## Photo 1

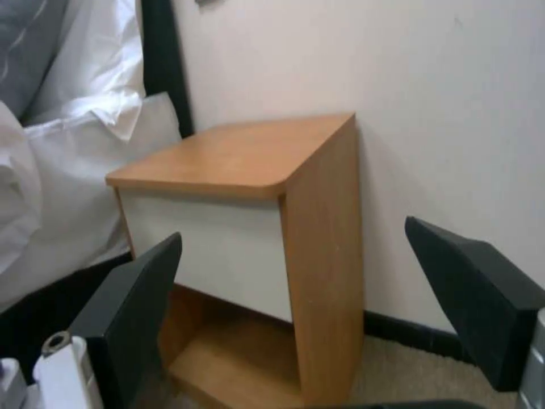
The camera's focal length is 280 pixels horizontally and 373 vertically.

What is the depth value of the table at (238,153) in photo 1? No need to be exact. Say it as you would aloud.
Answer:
Four hundred seventy-nine millimetres
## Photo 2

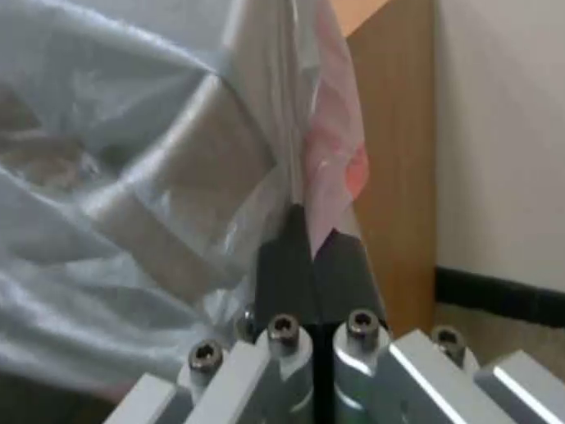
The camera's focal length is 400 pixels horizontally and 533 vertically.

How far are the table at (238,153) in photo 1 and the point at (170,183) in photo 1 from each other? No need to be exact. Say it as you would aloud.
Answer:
One hundred twenty millimetres
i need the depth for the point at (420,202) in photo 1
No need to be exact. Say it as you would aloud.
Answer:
Five hundred sixty-three millimetres
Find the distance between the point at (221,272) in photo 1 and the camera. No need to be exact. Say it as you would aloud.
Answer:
Four hundred fifty millimetres
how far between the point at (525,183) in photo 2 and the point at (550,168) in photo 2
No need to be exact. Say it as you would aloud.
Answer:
Thirty-four millimetres
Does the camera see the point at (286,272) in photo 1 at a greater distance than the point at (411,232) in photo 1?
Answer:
Yep
